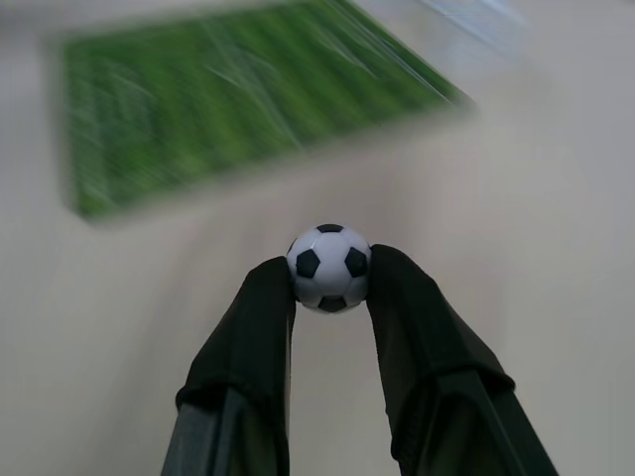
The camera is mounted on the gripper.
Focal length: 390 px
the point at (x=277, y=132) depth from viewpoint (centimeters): 22.9
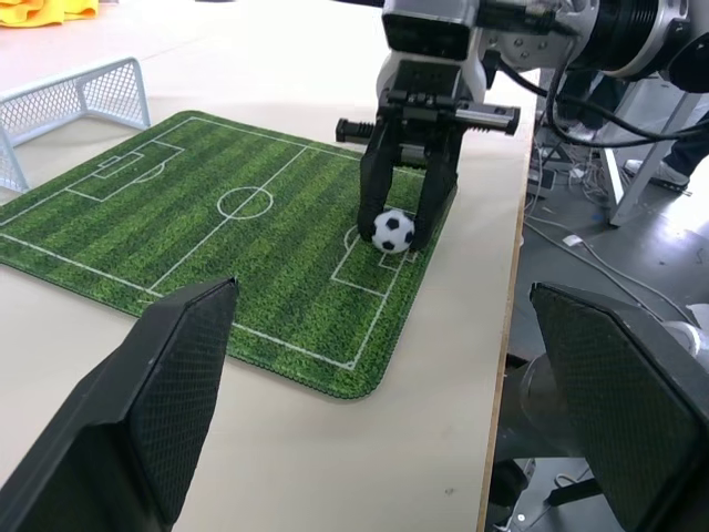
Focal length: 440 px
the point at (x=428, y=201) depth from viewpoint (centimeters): 22.3
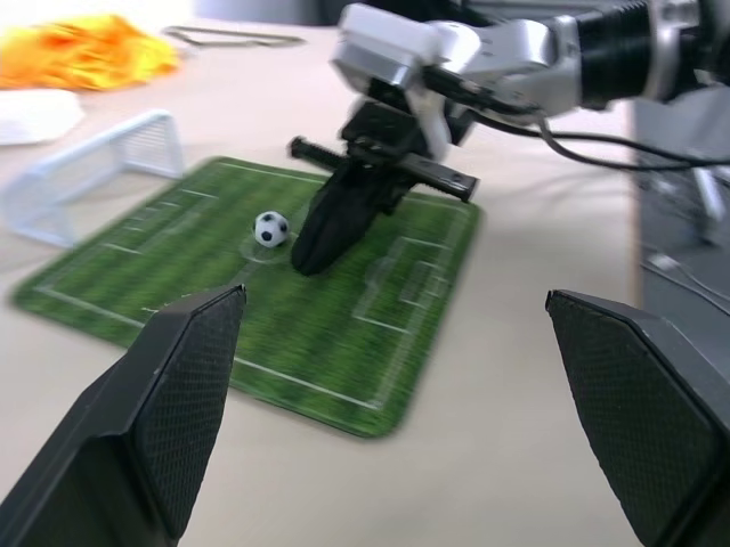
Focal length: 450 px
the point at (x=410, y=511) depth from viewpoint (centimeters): 15.5
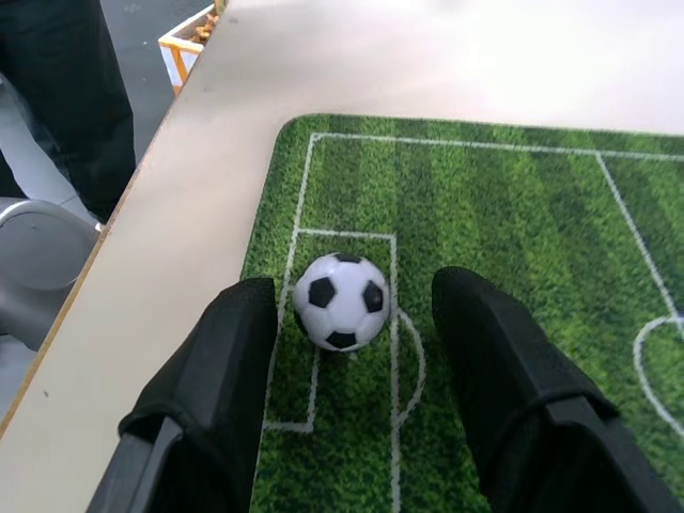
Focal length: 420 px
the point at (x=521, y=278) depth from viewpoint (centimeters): 11.7
